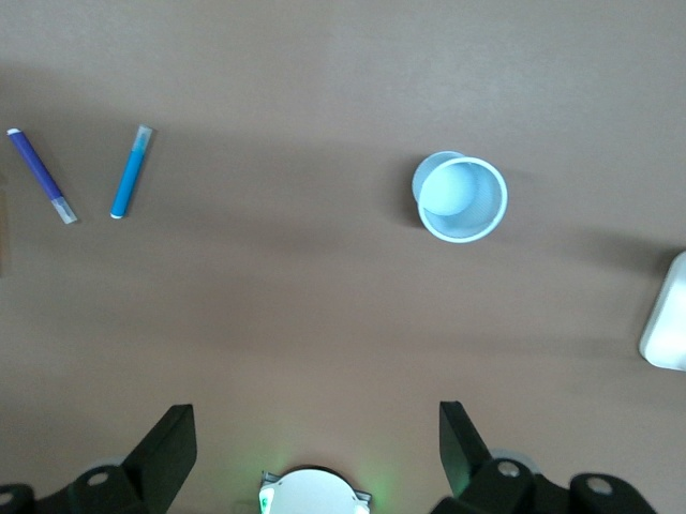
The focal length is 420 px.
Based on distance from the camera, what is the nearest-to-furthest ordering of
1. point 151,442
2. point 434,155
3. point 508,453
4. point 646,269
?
1. point 151,442
2. point 434,155
3. point 646,269
4. point 508,453

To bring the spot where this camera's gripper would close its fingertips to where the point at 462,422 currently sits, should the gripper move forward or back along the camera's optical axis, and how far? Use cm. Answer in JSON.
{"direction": "back", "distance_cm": 3.5}

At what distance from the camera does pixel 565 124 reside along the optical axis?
48.3 centimetres

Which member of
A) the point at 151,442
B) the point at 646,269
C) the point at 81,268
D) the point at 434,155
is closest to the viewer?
the point at 151,442

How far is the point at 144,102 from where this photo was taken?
0.512m

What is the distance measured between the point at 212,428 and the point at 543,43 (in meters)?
0.712

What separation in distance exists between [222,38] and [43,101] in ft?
0.818

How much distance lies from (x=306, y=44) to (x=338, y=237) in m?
0.234

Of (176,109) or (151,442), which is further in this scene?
(176,109)

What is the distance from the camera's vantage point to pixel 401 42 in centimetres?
46.8

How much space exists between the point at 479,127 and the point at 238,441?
1.960ft

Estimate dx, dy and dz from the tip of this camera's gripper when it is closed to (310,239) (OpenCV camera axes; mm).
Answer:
(-36, -86, 390)

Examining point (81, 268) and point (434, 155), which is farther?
point (81, 268)

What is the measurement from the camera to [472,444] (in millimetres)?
117

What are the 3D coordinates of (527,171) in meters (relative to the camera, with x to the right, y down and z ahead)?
(0.222, -0.106, 0.503)

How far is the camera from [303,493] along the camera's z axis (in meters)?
0.650

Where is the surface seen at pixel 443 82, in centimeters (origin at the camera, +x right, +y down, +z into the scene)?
(11.3, -20.4, 47.9)

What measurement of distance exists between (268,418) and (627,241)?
0.570 meters

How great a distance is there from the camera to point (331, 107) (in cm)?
49.7

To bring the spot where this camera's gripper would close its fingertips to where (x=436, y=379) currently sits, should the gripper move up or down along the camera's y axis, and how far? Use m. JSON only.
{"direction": "down", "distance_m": 0.119}

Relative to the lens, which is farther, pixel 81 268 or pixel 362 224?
pixel 81 268

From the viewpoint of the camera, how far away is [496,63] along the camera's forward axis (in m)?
0.468

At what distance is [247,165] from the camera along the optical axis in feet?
1.731

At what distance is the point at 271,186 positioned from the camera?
535 millimetres

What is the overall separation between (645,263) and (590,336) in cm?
11.9

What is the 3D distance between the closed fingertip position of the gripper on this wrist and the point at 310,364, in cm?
46.7

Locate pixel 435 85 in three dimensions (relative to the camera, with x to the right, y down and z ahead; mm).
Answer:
(105, -202, 480)
